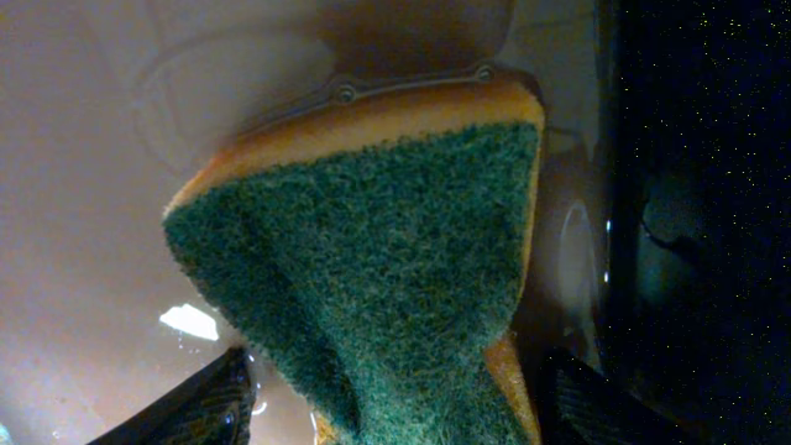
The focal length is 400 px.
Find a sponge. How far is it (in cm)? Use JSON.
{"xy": [350, 223], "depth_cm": 7.5}
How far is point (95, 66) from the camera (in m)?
0.07
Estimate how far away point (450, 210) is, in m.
0.07
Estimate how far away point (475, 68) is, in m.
0.07
